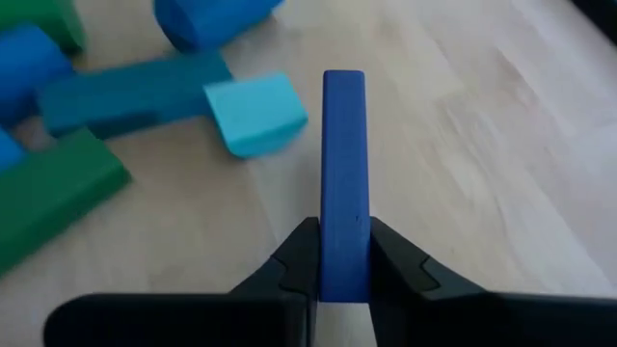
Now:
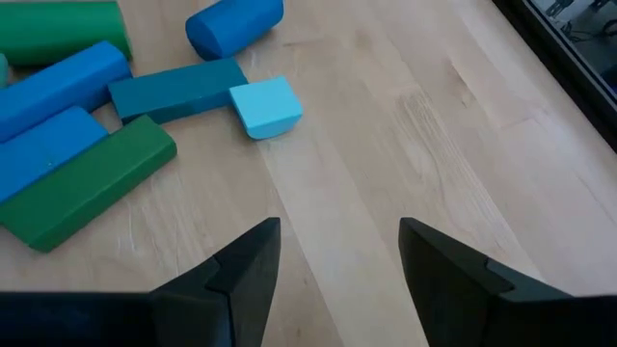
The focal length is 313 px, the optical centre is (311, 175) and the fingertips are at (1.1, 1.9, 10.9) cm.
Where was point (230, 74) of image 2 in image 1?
[211, 70]
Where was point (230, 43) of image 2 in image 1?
[212, 32]
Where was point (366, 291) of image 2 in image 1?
out of view
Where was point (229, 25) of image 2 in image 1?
[210, 8]
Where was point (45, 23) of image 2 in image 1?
out of view
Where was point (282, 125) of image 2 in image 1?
[278, 135]
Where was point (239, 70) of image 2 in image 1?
[223, 65]
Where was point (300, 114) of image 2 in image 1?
[304, 118]
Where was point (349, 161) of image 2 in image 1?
[373, 184]
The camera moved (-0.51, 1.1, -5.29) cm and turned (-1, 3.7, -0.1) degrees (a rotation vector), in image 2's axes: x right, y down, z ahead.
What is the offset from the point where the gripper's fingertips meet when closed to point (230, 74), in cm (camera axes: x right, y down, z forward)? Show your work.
Same point in image 1: (211, 70)
Lens distortion: small
Corrected for the turn = (211, 70) rotated by (1, -3.7, 0.1) degrees = (188, 61)
Disparity in x = 188 − 230 = -42 px
Pixels from centre = 188 − 311 = -123 px
Depth = (focal length × move right − pixels from centre × move ahead) / disparity = (313 × (-0.51) − (-123) × (-5.29)) / (-42) = (-159.63 − 650.67) / (-42) = -810.3 / (-42) = 19.3 cm
Right of the camera = (x − centre x) × depth / focal length = (230 − 311) × 19.3 / 313 = -5.0 cm
Down from the camera = (y − centre y) × depth / focal length = (74 − 175) × 19.3 / 313 = -6.2 cm
Offset = (right, down, depth) − fingertips = (-5.0, -6.2, 19.3) − (1.1, 1.9, 10.9) = (-6.1, -8.1, 8.4) cm
Would the fingertips close on that exact spot? no
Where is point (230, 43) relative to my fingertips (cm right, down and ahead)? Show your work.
Same point in image 1: (212, 32)
Lens distortion: small
Corrected for the turn = (212, 32) rotated by (1, -3.7, 0.1) degrees = (189, 22)
Disparity in x = 189 − 230 = -41 px
Pixels from centre = 189 − 311 = -122 px
Depth = (focal length × move right − pixels from centre × move ahead) / disparity = (313 × (-0.51) − (-122) × (-5.29)) / (-41) = (-159.63 − 645.38) / (-41) = -805.01 / (-41) = 19.6 cm
Right of the camera = (x − centre x) × depth / focal length = (230 − 311) × 19.6 / 313 = -5.1 cm
Down from the camera = (y − centre y) × depth / focal length = (43 − 175) × 19.6 / 313 = -8.3 cm
Offset = (right, down, depth) − fingertips = (-5.1, -8.3, 19.6) − (1.1, 1.9, 10.9) = (-6.2, -10.2, 8.7) cm
Would the fingertips close on that exact spot? no
